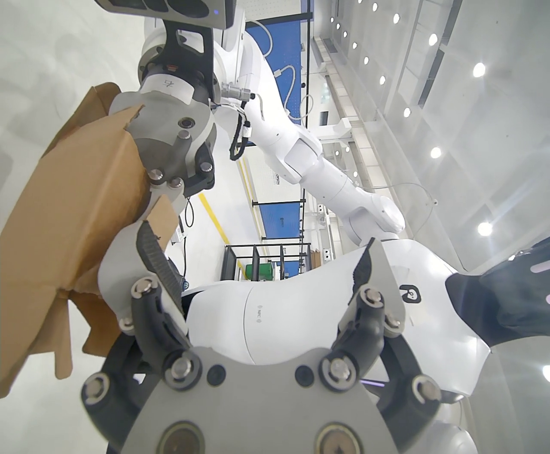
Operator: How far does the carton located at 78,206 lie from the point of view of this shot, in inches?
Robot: Around 3.4 in.
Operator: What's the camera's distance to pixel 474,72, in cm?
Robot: 268.6 cm, roughly.
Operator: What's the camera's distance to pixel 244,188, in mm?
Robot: I'd say 3760 mm.
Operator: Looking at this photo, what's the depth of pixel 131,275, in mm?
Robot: I'd say 84 mm.
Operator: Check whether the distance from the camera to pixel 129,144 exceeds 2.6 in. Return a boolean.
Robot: True
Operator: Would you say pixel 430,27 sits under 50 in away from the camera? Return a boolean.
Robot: False
